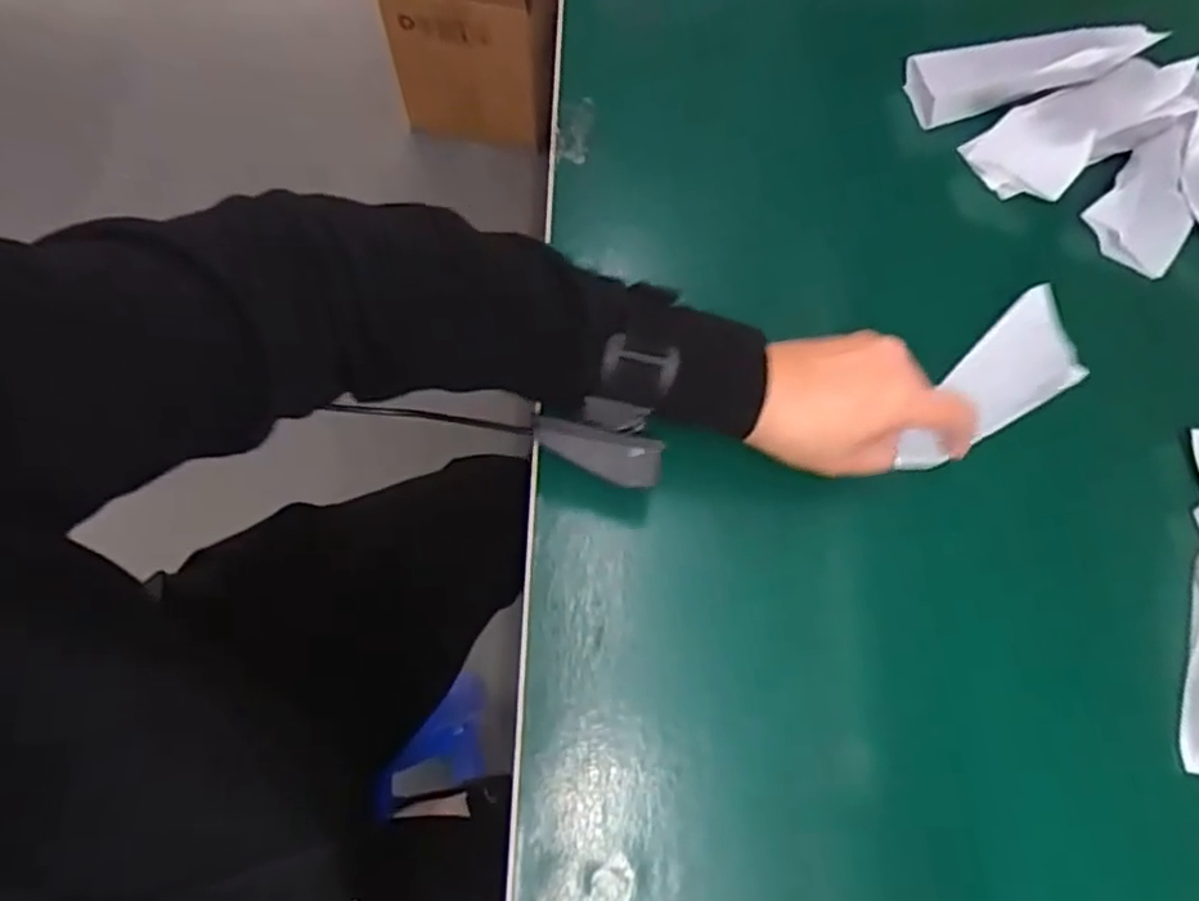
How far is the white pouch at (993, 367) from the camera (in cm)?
46.2
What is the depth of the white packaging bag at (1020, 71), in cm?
54.0
